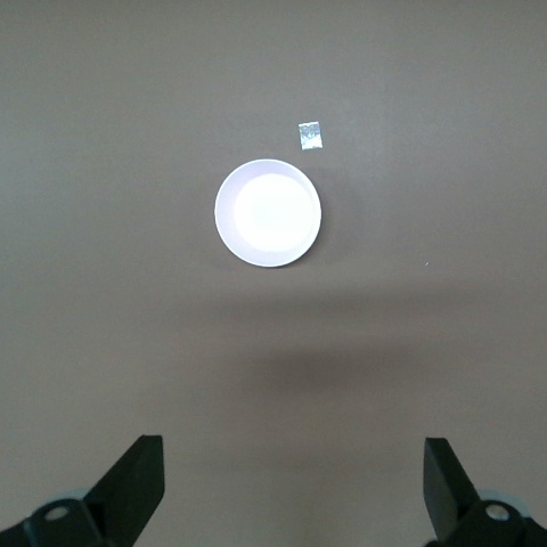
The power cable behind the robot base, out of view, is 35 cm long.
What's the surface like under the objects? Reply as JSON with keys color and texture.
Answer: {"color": "grey-brown", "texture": "smooth and plain"}
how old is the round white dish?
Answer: Can't tell its age from a photo.
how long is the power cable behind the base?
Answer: The power cable is 35 cm long.
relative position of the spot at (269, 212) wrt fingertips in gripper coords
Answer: Go 56mm left, 109mm up and 383mm forward.
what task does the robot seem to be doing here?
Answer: Not certain, but it looks like the open gripper is getting set to pick up or place something near the round dish.
